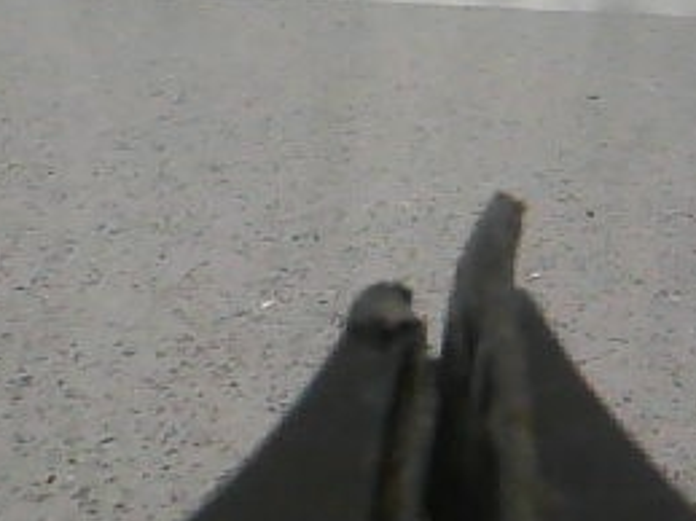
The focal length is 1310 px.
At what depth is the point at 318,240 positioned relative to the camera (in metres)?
0.451

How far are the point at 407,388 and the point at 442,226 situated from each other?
36.3 cm

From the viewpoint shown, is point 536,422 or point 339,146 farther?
point 339,146

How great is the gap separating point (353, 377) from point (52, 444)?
0.247 meters

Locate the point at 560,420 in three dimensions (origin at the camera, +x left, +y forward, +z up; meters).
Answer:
(-0.014, 0.091, -0.011)

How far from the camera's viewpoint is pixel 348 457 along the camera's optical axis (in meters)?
0.087

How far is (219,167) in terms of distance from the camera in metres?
0.516

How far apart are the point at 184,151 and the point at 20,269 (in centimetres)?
12.1

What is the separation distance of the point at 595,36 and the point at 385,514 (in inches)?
26.57

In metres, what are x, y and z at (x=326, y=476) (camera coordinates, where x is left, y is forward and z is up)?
(0.001, 0.085, -0.013)

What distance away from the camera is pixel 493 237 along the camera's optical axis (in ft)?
0.452

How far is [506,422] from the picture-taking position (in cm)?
9.0

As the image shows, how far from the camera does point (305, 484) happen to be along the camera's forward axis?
0.083 metres

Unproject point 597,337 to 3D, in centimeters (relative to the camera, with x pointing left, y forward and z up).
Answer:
(-7.3, 38.7, -2.2)

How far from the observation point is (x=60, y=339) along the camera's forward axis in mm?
384

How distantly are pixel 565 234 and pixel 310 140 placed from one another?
132 mm

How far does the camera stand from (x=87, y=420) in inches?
13.52

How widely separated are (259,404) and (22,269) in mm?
113

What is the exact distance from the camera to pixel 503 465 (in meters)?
0.086
